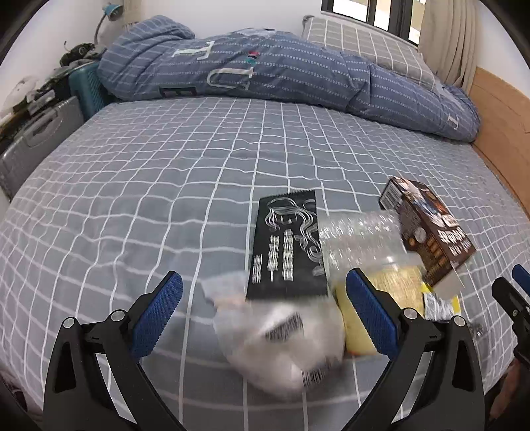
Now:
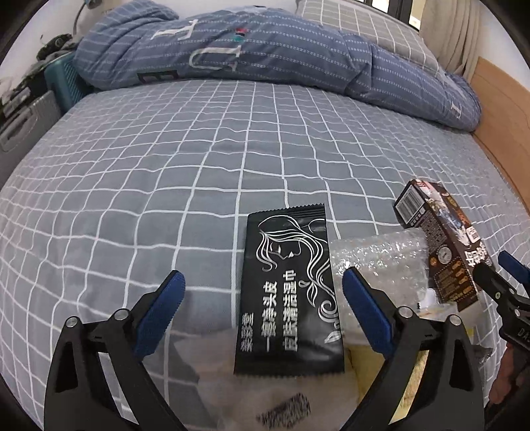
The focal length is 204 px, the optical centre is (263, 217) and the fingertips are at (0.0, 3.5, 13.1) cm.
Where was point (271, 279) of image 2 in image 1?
[275, 234]
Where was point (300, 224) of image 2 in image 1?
[297, 203]
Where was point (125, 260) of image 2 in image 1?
[160, 232]
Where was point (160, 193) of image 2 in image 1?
[190, 185]
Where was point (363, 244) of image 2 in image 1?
[344, 218]
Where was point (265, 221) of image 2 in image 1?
[272, 202]
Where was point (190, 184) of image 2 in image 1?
[214, 180]
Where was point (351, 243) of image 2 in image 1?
[335, 217]
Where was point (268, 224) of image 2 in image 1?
[274, 204]
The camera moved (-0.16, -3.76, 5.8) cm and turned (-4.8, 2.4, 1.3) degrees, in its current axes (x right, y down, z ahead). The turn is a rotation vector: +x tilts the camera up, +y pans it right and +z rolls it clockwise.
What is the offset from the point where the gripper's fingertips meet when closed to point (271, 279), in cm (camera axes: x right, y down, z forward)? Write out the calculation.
In image 1: (275, 234)
Lens distortion: small
Corrected for the turn = (275, 234) rotated by (4.8, -2.4, -1.3) degrees = (267, 217)
Disparity in y = 217 - 279 = -62 px
Pixels from centre = 217 - 217 = 0 px
Depth = (focal length × move down - pixels from centre × move ahead) / disparity = (204 × (-3.76) - 0 × 5.8) / (-62) = (-767.04 - 0) / (-62) = -767.04 / (-62) = 12.4 cm
Right of the camera = (x - centre x) × depth / focal length = (271 - 263) × 12.4 / 204 = 0.5 cm
Down from the camera = (y - centre y) × depth / focal length = (279 - 217) × 12.4 / 204 = 3.8 cm
From the fingertips = (right, down, depth) - fingertips = (0.5, 3.8, 12.4) - (0.0, 3.5, 13.1) = (0.5, 0.3, -0.7) cm
If I closed now, would that point be between the fingertips? yes
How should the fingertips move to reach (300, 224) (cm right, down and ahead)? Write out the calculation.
In image 1: (297, 203)
Lens distortion: small
Corrected for the turn = (297, 203) rotated by (4.8, -2.4, -1.3) degrees = (288, 185)
Disparity in y = 185 - 224 = -39 px
Pixels from centre = 185 - 217 = -32 px
Depth = (focal length × move down - pixels from centre × move ahead) / disparity = (204 × (-3.76) - (-32) × 5.8) / (-39) = (-767.04 - (-185.6)) / (-39) = -581.44 / (-39) = 14.9 cm
Right of the camera = (x - centre x) × depth / focal length = (300 - 263) × 14.9 / 204 = 2.7 cm
Down from the camera = (y - centre y) × depth / focal length = (224 - 217) × 14.9 / 204 = 0.5 cm
From the fingertips = (right, down, depth) - fingertips = (2.7, 0.5, 14.9) - (0.0, 3.5, 13.1) = (2.7, -3.0, 1.8) cm
If I closed now, would that point be between the fingertips? no
